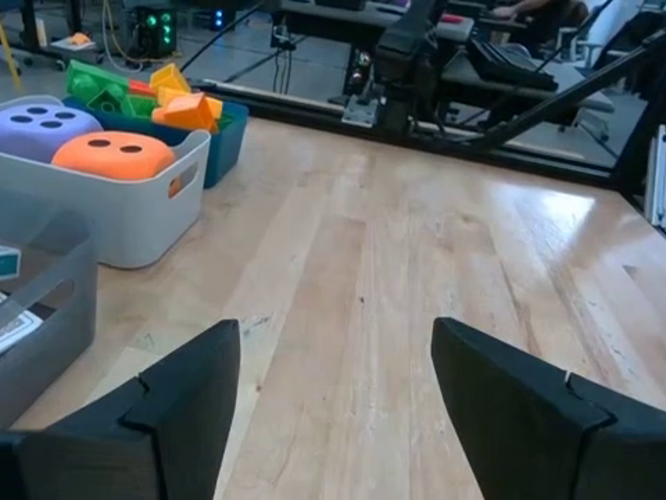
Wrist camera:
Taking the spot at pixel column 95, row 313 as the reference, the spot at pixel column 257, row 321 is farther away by 2 in.
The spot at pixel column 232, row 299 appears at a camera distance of 14 in.
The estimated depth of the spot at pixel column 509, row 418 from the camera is 3 in.
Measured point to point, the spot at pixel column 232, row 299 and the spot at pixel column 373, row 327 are 5 in apart.
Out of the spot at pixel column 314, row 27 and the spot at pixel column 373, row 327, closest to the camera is the spot at pixel column 373, row 327.
